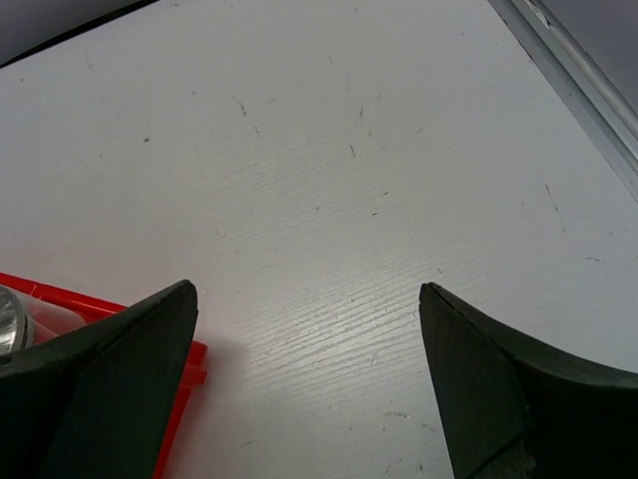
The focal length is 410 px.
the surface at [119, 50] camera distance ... 51.7 cm
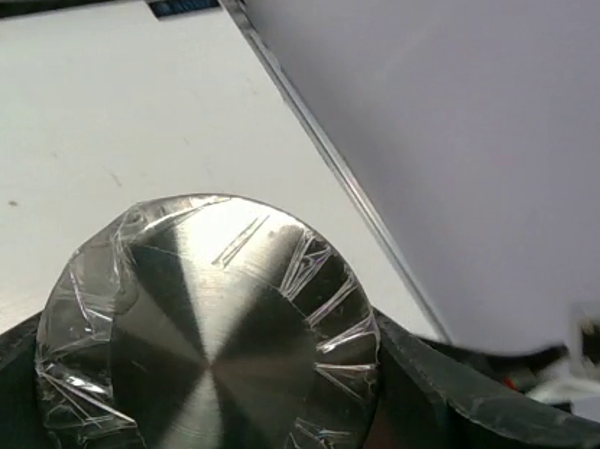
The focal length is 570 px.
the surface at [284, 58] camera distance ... 85.1 cm
